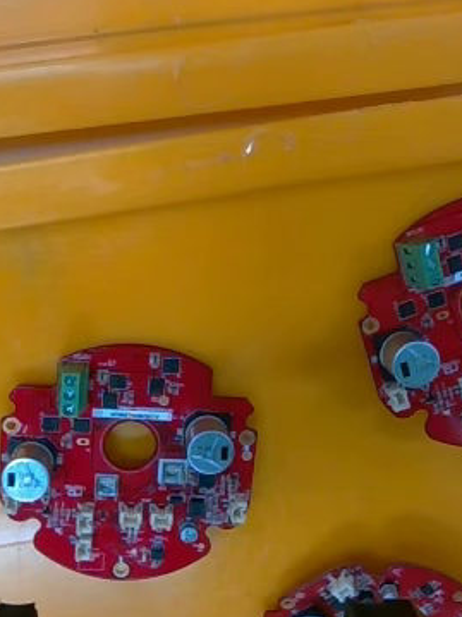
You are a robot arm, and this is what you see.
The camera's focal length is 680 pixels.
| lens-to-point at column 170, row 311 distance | 23.2 cm |
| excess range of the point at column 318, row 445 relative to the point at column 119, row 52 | 11.3 cm |
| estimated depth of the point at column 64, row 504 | 24.2 cm |
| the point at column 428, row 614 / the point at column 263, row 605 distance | 6.7 cm |
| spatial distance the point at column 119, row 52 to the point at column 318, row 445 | 16.6 cm |
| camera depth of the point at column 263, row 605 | 28.4 cm |
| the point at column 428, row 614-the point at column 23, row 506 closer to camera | the point at column 23, row 506 |
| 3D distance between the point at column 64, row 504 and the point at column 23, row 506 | 1.5 cm |
